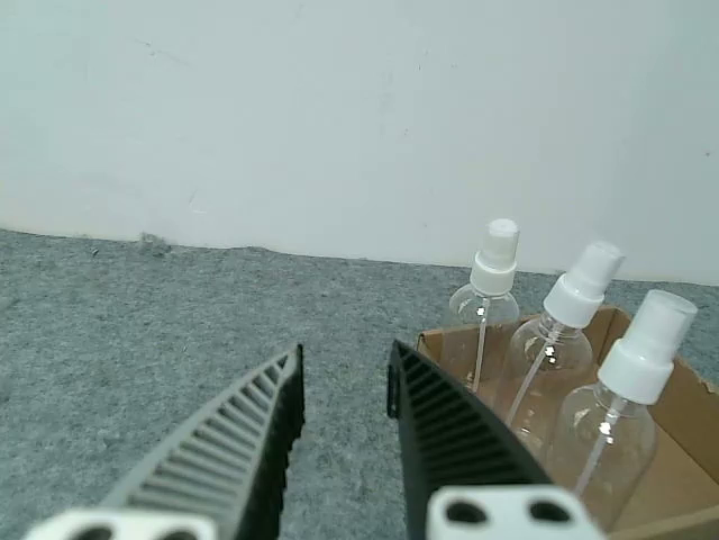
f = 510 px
1. Of the spot at (x=337, y=41) and the box at (x=674, y=471), which sits deeper in the scene? Reply in plain English.
Checking the spot at (x=337, y=41) against the box at (x=674, y=471), the farther from the camera turns out to be the spot at (x=337, y=41).
2. What's the distance to the spot at (x=357, y=195) from the camera position? (Unit: meters) A rough figure will do. Reply in plain English.
The range from the camera to the spot at (x=357, y=195) is 0.60 m.
3. Compute the depth of the spot at (x=65, y=297) in camera coordinates. (Unit: meters) A rough figure will do. Reply in plain English.
The distance from the camera to the spot at (x=65, y=297) comes out to 0.52 m.
